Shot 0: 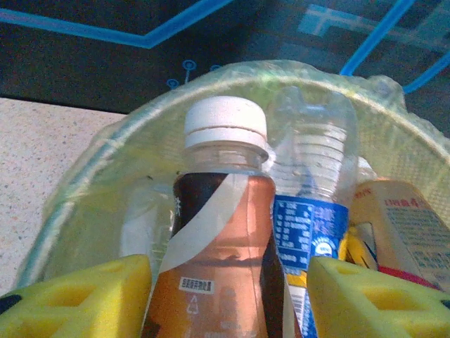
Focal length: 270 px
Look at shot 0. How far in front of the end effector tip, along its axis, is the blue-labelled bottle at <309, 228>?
Counting only the direction the gripper points, the blue-labelled bottle at <309, 228> is ahead of the jaw tips by 0.03m.

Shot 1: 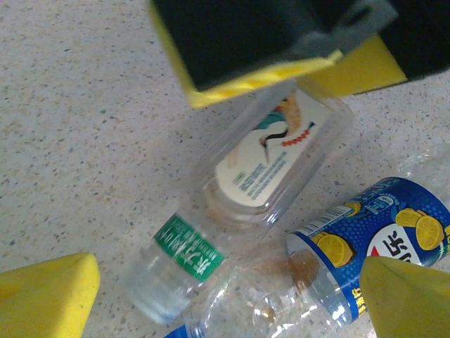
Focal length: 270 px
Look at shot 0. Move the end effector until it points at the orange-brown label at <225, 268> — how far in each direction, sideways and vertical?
Pointing the fingers straight at the orange-brown label at <225, 268> calls for a shift of 0.00m to the left and 0.01m up.

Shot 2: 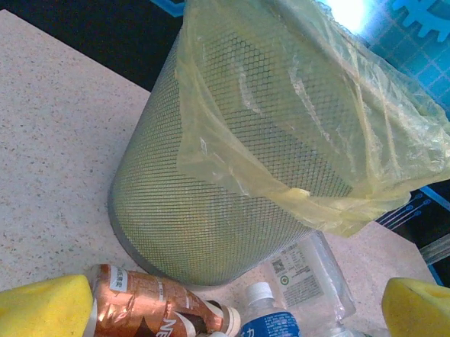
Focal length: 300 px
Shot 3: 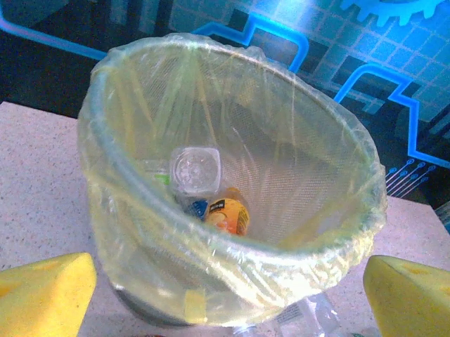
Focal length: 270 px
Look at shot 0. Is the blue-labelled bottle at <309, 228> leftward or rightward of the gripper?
To line up with the blue-labelled bottle at <309, 228>, the gripper must shift right.

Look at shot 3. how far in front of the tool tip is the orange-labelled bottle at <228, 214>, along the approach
The fingertips would draw level with the orange-labelled bottle at <228, 214> after a forward move of 0.21m.

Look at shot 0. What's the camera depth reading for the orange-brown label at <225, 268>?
The range from the camera to the orange-brown label at <225, 268> is 0.08m.

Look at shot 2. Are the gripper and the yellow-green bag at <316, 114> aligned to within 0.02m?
no

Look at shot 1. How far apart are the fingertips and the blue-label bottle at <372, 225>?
Distance from the fingertips to the blue-label bottle at <372, 225>: 0.10m.

